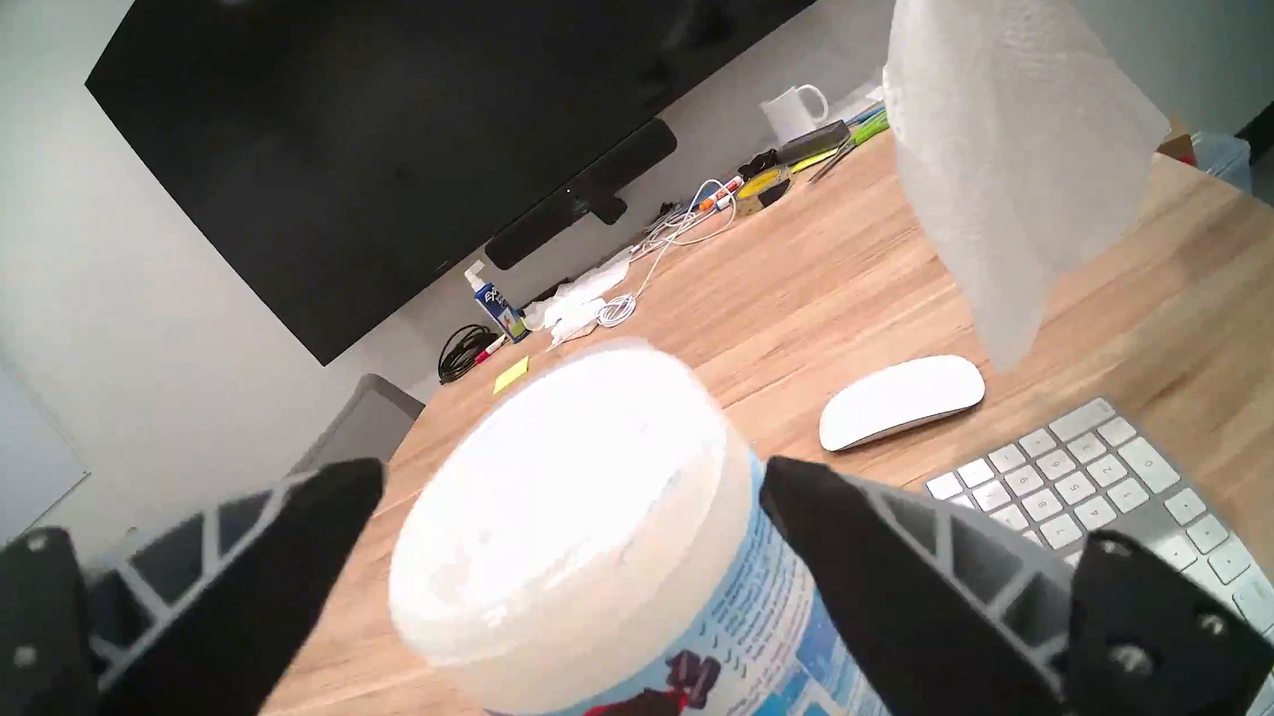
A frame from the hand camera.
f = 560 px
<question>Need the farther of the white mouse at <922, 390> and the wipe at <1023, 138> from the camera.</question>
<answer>The white mouse is more distant.</answer>
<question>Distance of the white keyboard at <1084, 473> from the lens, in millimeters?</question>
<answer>It's 237 mm away.</answer>
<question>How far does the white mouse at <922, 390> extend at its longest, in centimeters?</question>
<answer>I'd guess 11.0 cm.</answer>
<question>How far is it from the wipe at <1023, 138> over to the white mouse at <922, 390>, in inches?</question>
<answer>The distance is about 8.6 in.</answer>
